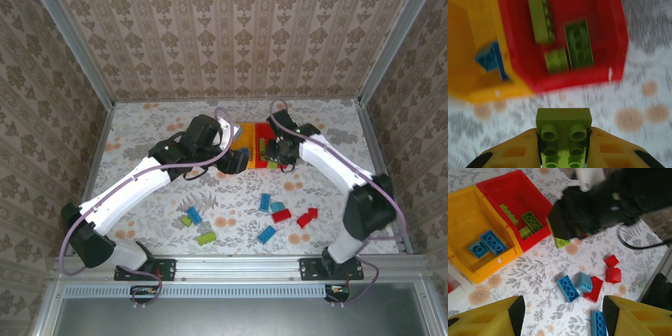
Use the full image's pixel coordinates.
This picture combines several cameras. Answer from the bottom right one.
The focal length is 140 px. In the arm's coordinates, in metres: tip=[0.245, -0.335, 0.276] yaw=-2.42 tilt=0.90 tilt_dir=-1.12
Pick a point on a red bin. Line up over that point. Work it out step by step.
Red bin: pixel (518, 191)
Spot straight below the gripper: (529, 307)
Gap right in the image ≈ -0.059 m
Gap up in the image ≈ 0.307 m
Image right, in the arm's axes = (cos(yaw), sin(yaw)) = (cos(-2.42), sin(-2.42)) = (-0.751, -0.661)
Image up, in the arm's axes = (-sin(yaw), cos(yaw)) = (0.661, -0.751)
Move = gap right × image right + gap up × image up = -0.059 × (-0.751, -0.661) + 0.307 × (0.661, -0.751) = (0.247, -0.192) m
Target = tip + move = (0.245, -0.335) + (0.247, -0.192) = (0.492, -0.527) m
Length of the move = √(0.247² + (-0.192)²) = 0.313 m
Lined up before the move (within 0.02 m)? 0.313 ≥ 0.02, so no
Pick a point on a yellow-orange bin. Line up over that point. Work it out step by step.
Yellow-orange bin: pixel (462, 220)
Spot straight below the gripper: (529, 307)
Gap right in the image ≈ -0.181 m
Gap up in the image ≈ 0.202 m
Image right, in the arm's axes = (cos(yaw), sin(yaw)) = (cos(-2.42), sin(-2.42)) = (-0.751, -0.661)
Image up, in the arm's axes = (-sin(yaw), cos(yaw)) = (0.661, -0.751)
Move = gap right × image right + gap up × image up = -0.181 × (-0.751, -0.661) + 0.202 × (0.661, -0.751) = (0.269, -0.032) m
Target = tip + move = (0.245, -0.335) + (0.269, -0.032) = (0.514, -0.367) m
Length of the move = √(0.269² + (-0.032)²) = 0.271 m
Lined up before the move (within 0.02 m)? 0.271 ≥ 0.02, so no
